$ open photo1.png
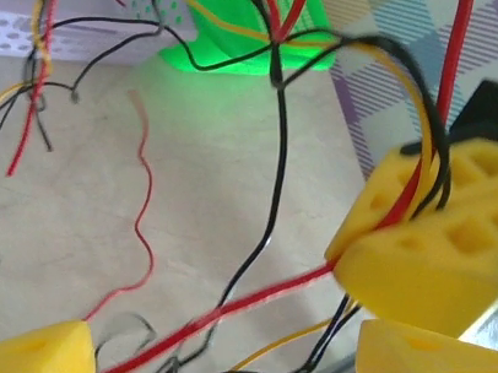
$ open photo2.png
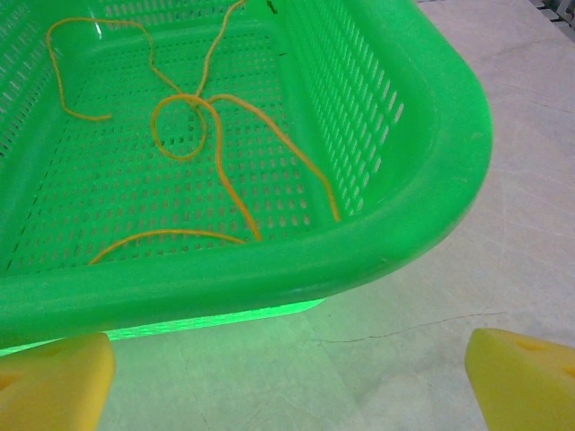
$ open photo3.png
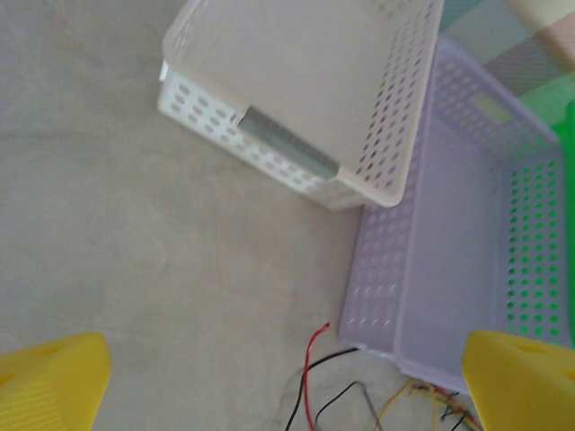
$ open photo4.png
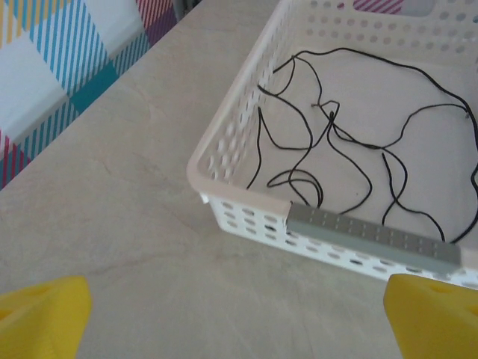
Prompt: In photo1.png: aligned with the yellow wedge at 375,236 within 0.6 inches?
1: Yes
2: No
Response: 2

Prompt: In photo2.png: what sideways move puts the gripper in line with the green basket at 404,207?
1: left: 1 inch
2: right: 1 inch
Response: 2

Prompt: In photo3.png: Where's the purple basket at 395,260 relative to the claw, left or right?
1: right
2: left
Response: 1

